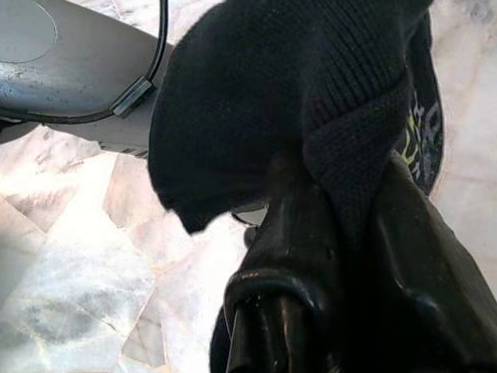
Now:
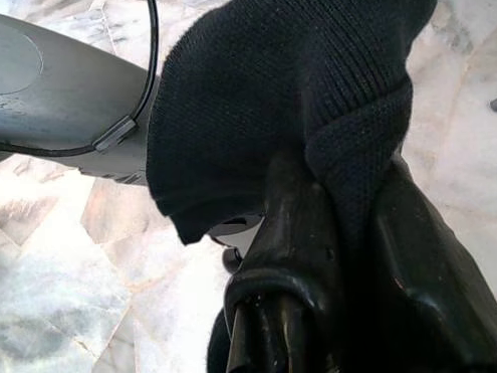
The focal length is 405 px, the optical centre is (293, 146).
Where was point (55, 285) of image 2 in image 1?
[81, 269]
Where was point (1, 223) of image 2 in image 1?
[26, 211]
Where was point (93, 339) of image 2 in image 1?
[121, 320]
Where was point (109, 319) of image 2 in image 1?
[136, 300]
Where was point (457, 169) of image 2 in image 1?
[480, 141]
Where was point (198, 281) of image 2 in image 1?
[220, 261]
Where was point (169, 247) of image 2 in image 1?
hidden
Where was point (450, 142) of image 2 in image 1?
[471, 114]
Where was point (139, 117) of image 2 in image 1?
[157, 82]
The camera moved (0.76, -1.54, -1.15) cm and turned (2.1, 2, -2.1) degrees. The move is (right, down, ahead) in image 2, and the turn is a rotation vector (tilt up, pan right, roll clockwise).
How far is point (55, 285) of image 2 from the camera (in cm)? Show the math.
Same point in image 1: (81, 269)
Lens distortion: small
Corrected for the turn = (81, 269) rotated by (-2.1, -2, 2.1) degrees = (55, 280)
Shift in y = 280 - 285 = -5 px, too small to triangulate
Depth: about 92.4 cm
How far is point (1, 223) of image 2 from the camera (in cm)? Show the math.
Same point in image 1: (26, 211)
Lens distortion: small
Corrected for the turn = (26, 211) rotated by (-2.1, -2, 2.1) degrees = (1, 218)
Shift in y = 218 - 223 = -5 px, too small to triangulate
Depth: about 103.7 cm
